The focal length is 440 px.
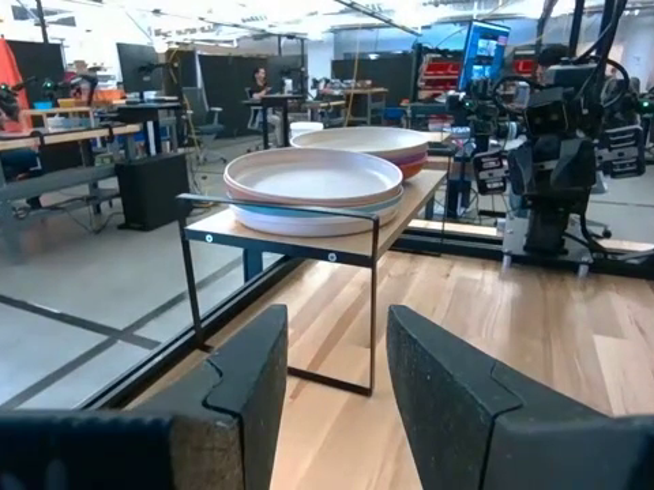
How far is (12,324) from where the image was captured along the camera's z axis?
2266mm

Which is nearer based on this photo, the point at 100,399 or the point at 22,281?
the point at 100,399

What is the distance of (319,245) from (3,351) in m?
2.325

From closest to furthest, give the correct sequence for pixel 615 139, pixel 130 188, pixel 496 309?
pixel 615 139 < pixel 496 309 < pixel 130 188

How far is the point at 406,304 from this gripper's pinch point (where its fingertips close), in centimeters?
50.8

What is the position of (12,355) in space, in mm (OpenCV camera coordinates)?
(-1494, 528, 1993)

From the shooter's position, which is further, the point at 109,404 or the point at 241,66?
the point at 241,66

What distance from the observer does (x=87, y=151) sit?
3589 mm

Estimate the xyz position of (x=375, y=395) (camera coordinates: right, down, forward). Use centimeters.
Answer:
(4.6, 14.4, 42.4)

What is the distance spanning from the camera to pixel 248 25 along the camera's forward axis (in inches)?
181.70

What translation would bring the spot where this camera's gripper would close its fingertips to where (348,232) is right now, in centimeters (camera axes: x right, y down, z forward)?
(1.4, -3.2, 28.9)

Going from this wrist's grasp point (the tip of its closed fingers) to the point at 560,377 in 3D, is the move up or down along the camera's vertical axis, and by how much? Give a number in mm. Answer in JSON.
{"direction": "down", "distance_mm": 112}

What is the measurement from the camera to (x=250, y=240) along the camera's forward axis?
409 mm

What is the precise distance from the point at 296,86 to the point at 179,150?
55.90 inches

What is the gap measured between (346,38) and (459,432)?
493.3 centimetres

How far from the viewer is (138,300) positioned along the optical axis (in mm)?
2539

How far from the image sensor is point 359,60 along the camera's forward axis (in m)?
4.338

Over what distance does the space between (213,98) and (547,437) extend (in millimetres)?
4970

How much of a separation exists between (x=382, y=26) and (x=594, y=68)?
431.6 centimetres

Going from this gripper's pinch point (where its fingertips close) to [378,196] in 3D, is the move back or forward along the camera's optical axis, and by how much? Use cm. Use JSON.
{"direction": "forward", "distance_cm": 30.0}

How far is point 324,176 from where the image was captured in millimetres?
512

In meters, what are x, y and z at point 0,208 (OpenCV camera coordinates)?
(-2.418, -0.268, 3.110)

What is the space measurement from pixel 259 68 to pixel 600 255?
452.7cm

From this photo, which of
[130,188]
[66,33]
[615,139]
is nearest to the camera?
[615,139]

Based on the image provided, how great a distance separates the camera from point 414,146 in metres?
0.573

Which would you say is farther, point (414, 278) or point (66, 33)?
point (66, 33)

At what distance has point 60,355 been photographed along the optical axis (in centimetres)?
199.2
